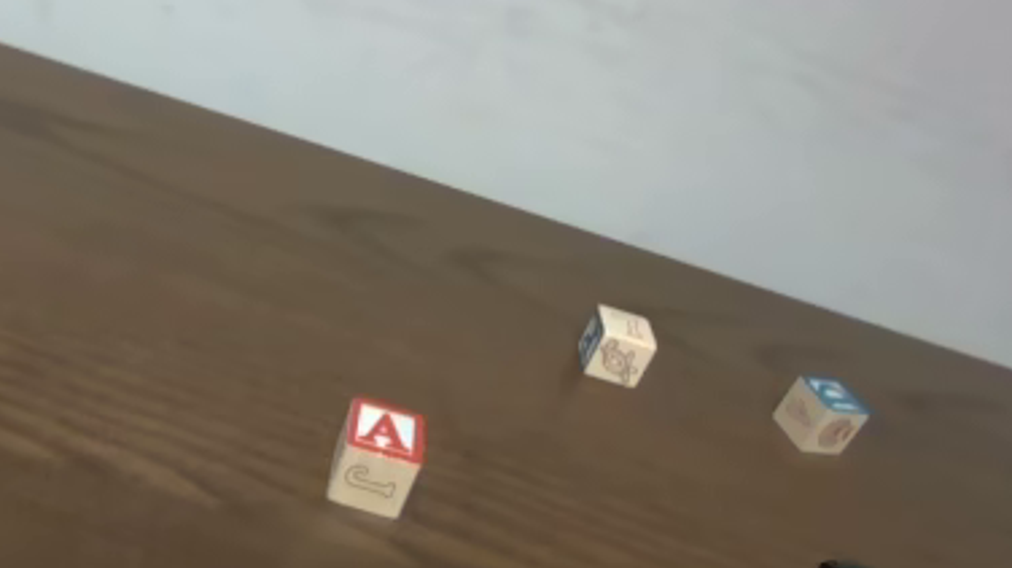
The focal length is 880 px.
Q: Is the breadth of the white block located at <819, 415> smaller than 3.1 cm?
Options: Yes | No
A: No
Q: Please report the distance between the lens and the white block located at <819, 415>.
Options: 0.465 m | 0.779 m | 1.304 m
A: 0.465 m
